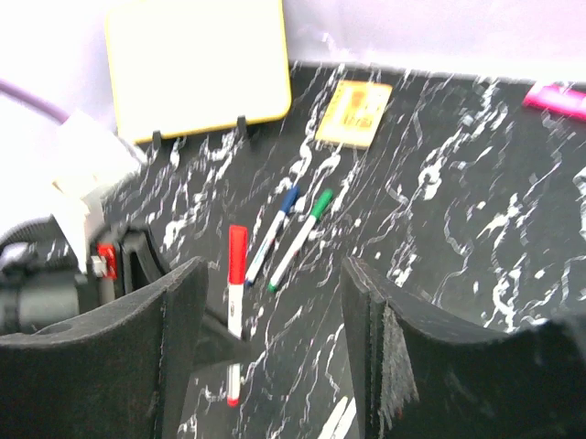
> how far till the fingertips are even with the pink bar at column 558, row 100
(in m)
Roughly 0.287m.
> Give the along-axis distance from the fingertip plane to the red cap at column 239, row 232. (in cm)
6.8cm more.
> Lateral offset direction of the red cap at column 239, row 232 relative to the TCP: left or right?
That's left.
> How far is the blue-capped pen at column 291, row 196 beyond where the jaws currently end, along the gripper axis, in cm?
Roughly 24.0cm ahead of the tips.
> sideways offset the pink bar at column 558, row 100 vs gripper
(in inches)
Something like 12.7in right.
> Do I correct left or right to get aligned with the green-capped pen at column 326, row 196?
Right, judging by the image.
